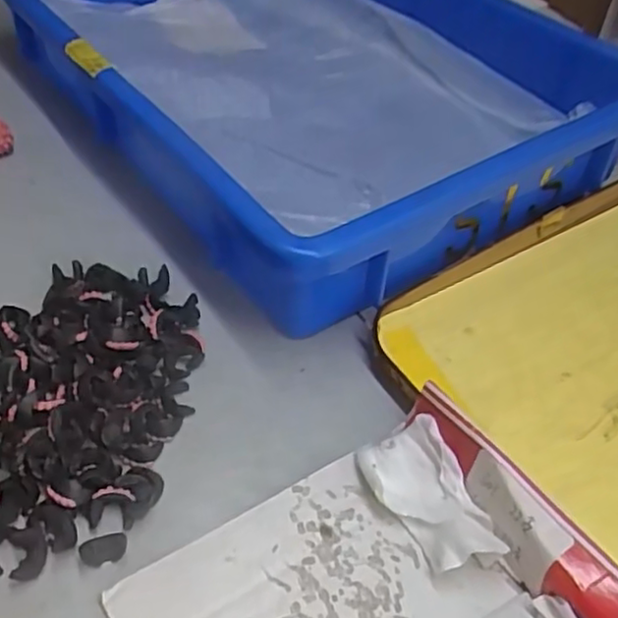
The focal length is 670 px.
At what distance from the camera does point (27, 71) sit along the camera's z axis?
0.428 meters

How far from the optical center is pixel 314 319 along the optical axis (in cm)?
29.7

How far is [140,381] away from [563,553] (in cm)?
15.9

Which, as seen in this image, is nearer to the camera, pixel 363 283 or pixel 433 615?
pixel 433 615

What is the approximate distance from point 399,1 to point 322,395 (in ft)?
1.053

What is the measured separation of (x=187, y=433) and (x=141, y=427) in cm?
1.8

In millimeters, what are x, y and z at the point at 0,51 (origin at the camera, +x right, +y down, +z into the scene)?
(-226, -189, 476)

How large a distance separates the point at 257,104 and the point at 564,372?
0.790ft

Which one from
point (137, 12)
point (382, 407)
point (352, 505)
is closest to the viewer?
point (352, 505)

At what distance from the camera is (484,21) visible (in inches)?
16.70

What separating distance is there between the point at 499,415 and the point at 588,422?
0.034 m

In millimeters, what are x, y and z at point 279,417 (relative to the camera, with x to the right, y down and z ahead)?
(-12, 43, 270)

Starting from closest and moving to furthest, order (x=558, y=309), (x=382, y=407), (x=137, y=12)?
1. (x=382, y=407)
2. (x=558, y=309)
3. (x=137, y=12)

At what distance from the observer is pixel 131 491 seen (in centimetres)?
23.3

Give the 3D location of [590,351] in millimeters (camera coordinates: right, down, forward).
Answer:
(121, 18, 301)

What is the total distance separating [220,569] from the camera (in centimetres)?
22.4

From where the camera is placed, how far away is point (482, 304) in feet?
1.039

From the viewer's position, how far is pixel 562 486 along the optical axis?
0.257m

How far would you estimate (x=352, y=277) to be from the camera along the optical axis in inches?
11.18

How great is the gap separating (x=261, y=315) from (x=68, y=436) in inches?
3.80

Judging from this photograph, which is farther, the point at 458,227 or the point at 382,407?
the point at 458,227

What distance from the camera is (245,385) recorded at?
27.9 centimetres

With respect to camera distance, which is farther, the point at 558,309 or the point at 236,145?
the point at 236,145
